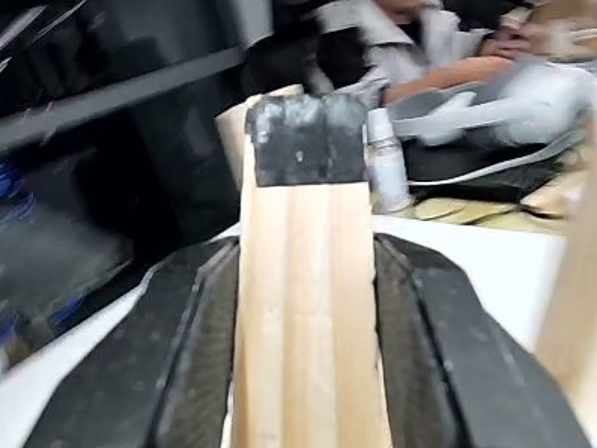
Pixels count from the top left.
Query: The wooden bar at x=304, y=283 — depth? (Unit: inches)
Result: I'd estimate 4 in.
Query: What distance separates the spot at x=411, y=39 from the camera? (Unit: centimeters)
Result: About 114 cm.
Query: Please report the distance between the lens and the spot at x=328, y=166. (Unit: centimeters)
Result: That's 10 cm.
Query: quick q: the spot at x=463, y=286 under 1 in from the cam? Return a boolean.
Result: false
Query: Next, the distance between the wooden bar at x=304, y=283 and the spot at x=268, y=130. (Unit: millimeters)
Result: roughly 36 mm
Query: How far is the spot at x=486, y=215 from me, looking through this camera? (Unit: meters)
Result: 0.54 m, roughly.
